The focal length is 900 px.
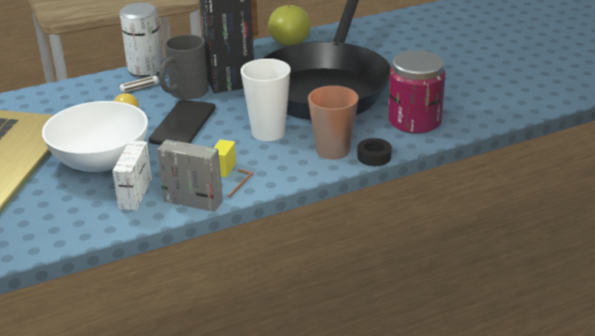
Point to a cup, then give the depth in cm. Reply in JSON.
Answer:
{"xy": [333, 121], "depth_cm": 134.7}

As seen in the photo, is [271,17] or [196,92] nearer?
[196,92]

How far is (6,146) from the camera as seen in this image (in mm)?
1425

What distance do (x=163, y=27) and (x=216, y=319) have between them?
1.17m

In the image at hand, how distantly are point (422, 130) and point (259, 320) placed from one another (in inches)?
30.96

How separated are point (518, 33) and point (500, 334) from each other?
0.68m

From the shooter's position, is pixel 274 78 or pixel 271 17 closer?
pixel 274 78

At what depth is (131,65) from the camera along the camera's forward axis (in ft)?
5.36

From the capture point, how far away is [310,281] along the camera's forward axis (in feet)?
7.09

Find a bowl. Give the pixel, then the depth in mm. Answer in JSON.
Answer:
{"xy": [94, 134], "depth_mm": 1445}

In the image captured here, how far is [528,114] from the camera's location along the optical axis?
4.927ft

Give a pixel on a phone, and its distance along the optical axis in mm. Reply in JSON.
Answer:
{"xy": [183, 122], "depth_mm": 1487}

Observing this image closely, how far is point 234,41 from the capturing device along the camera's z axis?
1544 millimetres

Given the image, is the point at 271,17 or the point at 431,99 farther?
the point at 271,17

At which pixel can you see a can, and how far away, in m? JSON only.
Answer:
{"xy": [141, 39], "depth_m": 1.597}

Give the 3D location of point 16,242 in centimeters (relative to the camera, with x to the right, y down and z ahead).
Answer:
(-38.3, 10.2, 123.3)

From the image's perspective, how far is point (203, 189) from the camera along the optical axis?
1.27m

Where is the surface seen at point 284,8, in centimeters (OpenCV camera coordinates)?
(-2.4, -30.4, 171.2)

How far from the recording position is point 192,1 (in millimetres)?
2456

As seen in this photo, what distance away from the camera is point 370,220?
236.3 centimetres

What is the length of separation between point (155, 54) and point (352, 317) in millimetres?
792
